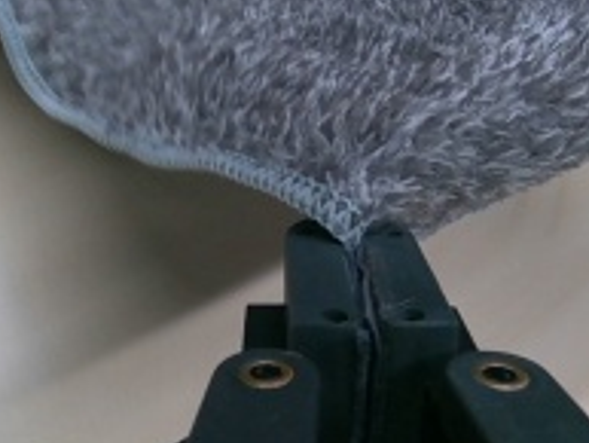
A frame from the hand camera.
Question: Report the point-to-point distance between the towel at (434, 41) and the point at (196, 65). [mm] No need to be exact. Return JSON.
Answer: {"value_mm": 70}

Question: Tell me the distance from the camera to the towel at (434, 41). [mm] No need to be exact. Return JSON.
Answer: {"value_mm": 187}

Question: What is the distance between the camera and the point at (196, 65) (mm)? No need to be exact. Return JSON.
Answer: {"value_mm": 200}

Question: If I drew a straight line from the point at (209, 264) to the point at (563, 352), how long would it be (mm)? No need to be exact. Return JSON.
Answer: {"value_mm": 164}

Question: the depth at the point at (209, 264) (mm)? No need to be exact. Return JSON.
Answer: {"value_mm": 246}

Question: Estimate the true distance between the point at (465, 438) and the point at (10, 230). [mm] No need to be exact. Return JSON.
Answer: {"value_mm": 192}

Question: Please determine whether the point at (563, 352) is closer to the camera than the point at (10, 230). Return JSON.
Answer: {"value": false}

